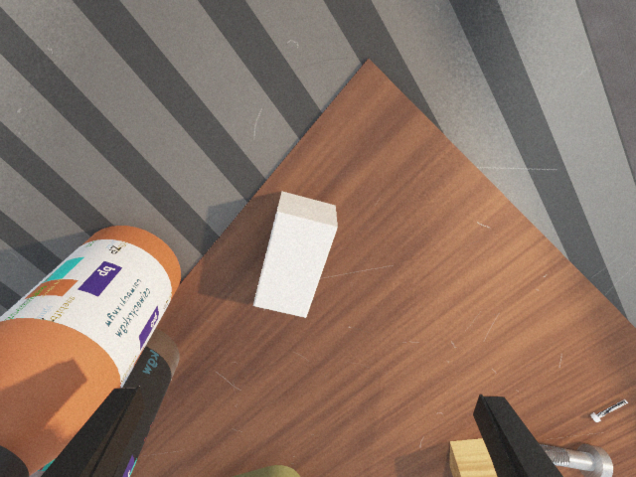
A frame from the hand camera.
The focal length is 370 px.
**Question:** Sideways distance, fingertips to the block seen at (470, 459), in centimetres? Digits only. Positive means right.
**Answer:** +10.9

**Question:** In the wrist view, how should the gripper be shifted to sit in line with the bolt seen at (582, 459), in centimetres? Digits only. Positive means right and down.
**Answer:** (+18.8, +16.9)

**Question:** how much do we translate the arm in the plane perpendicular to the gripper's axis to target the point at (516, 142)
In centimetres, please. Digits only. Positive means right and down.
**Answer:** (+9.3, -4.9)

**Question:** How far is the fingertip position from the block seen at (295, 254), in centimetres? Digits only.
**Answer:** 7.5

